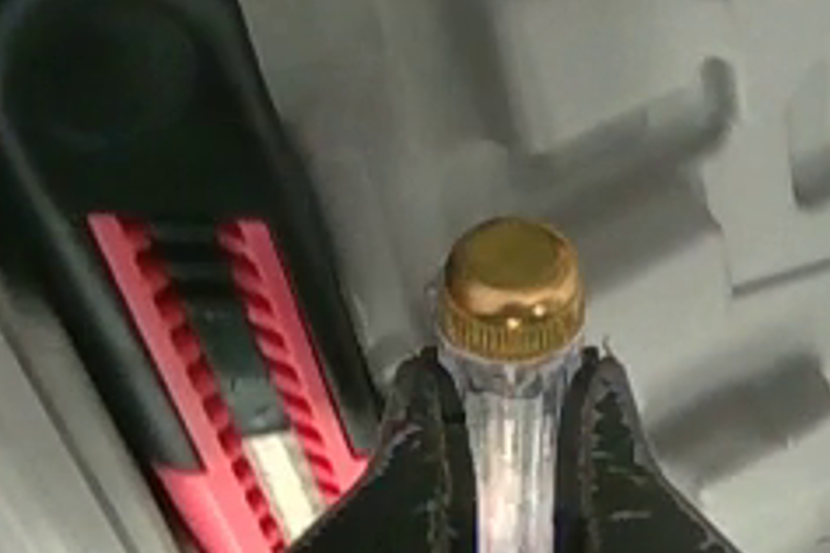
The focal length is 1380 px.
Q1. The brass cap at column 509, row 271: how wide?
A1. 1.3 cm

